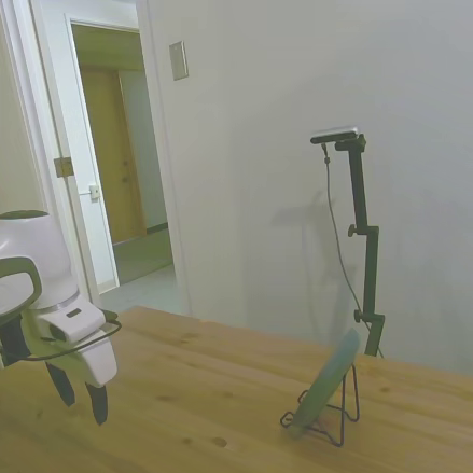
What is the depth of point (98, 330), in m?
0.608
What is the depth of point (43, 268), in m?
0.576
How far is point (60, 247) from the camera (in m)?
0.594
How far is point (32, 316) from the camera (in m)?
0.600
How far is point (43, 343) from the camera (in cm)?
67.2
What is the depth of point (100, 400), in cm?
66.3
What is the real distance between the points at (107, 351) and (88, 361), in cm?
3.1
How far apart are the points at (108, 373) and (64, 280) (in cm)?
14.8
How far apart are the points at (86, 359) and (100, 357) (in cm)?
2.1
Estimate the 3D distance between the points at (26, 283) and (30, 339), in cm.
19.8
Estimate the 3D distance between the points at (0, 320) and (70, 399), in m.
0.267
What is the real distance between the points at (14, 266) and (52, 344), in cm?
17.7
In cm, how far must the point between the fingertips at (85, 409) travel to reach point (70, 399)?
4.1
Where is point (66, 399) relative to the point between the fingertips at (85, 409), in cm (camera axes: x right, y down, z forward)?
-3.8, -1.3, 1.6
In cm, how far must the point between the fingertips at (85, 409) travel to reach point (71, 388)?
4.7
